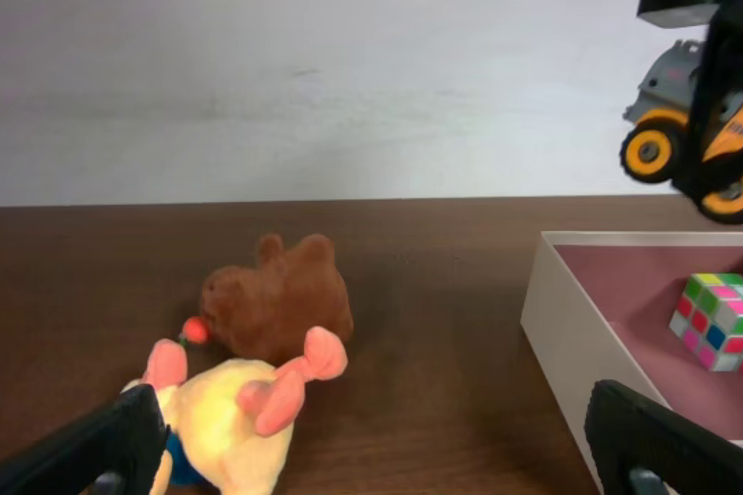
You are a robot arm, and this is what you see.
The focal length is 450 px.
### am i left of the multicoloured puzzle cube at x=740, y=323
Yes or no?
Yes

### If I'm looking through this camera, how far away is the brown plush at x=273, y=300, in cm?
32.3 centimetres

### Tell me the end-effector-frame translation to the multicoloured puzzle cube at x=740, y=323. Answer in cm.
26.1 centimetres to the right / 11.7 centimetres down / 19.2 centimetres forward

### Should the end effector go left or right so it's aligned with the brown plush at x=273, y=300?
Left

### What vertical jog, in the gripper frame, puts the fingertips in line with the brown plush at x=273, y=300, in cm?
10.4 centimetres down

